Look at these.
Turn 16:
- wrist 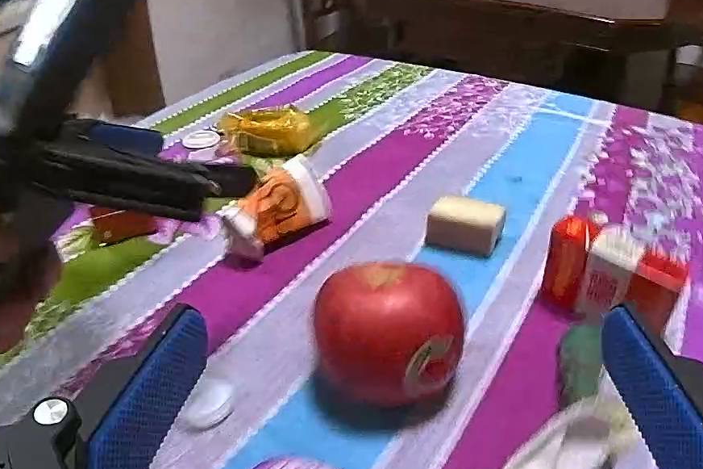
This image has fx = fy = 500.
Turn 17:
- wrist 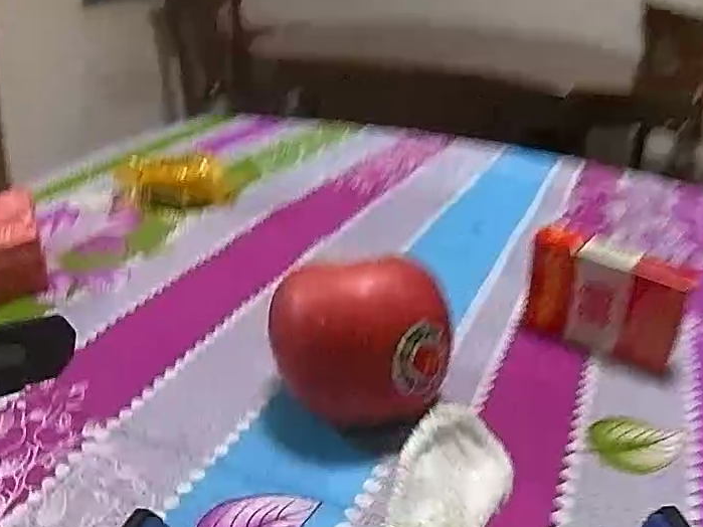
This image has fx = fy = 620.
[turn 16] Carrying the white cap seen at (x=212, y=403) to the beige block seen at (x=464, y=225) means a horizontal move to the right in the frame.
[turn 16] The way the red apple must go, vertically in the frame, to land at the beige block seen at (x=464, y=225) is up.
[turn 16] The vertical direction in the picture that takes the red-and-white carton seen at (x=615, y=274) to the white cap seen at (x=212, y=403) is down.
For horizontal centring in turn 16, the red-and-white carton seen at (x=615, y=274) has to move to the left.
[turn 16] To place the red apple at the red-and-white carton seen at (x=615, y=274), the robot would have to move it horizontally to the right in the image.
